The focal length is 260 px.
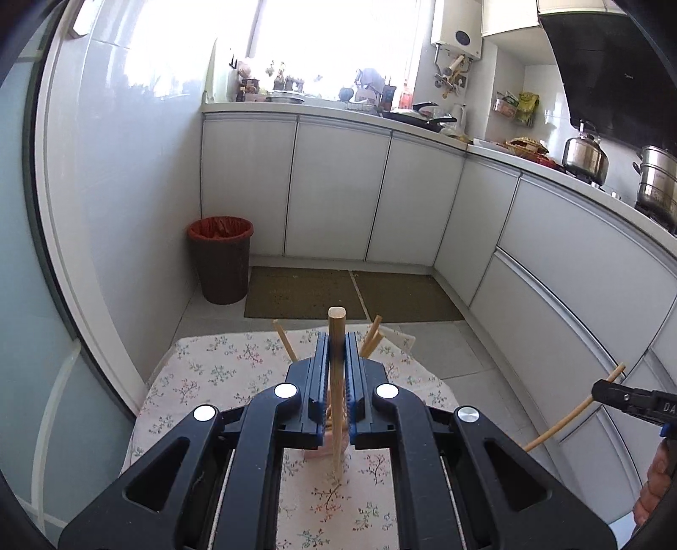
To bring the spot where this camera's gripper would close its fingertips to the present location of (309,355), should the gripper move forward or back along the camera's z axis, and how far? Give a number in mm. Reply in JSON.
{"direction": "forward", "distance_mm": 384}

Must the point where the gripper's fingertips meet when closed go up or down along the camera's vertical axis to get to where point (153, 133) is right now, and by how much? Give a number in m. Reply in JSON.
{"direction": "up", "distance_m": 0.425}

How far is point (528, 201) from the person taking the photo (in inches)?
28.94

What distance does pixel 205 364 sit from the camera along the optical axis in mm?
450

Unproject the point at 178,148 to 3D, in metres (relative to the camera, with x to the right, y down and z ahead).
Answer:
(-0.542, -0.435, 0.683)

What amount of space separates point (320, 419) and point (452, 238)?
1318 mm

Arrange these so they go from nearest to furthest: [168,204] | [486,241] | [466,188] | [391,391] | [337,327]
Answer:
[391,391]
[337,327]
[168,204]
[486,241]
[466,188]

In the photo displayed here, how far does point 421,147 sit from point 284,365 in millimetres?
1052

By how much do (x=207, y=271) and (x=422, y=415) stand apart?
39.16 inches

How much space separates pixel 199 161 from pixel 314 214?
22.36 inches

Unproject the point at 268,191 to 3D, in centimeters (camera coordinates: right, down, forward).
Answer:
(-29.9, -36.7, 104.8)

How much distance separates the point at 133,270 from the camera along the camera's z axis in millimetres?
521

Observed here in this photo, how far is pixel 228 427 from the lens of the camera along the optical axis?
6.7 centimetres

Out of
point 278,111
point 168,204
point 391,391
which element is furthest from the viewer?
point 278,111

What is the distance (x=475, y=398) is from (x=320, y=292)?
0.786 m

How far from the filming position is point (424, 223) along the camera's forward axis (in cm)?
125.1

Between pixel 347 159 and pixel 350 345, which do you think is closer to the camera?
pixel 350 345

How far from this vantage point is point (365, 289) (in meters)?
1.253

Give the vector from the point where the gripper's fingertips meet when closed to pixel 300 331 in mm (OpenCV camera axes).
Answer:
(-85, 85, 432)

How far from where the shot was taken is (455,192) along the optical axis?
117.3 cm

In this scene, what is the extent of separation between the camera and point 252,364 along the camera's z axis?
0.476m

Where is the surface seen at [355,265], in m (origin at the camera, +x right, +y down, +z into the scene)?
(0.084, -0.061, 1.348)

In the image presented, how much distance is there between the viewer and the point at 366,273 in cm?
138.1

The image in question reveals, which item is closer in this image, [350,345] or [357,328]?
[350,345]

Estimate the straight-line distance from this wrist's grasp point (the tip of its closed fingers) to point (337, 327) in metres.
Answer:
0.021

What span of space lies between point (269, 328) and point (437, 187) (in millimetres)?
989

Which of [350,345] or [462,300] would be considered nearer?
[350,345]
